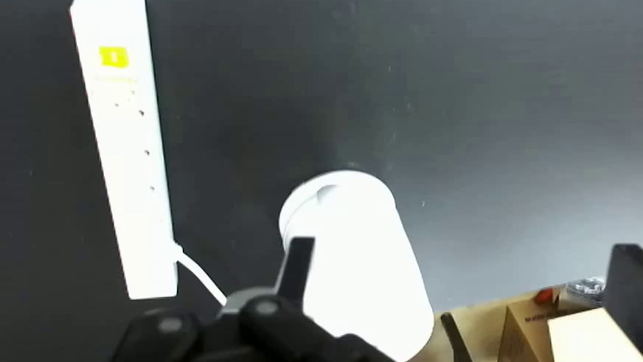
distance camera to the point at column 548, row 321: 1.694 m.
distance camera to the point at column 372, row 160: 0.592 m.
the point at column 284, row 292 range from camera: 0.126 m.
depth of the point at column 585, row 73: 0.574 m.
